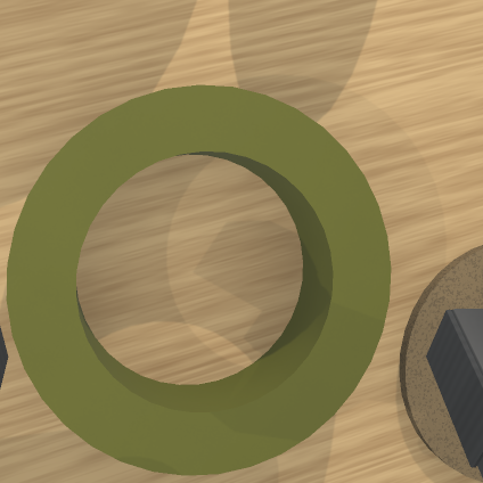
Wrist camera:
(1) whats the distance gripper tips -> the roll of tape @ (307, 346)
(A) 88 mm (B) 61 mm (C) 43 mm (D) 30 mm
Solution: (B) 61 mm
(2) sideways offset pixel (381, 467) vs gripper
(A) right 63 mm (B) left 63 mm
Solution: (A) right 63 mm
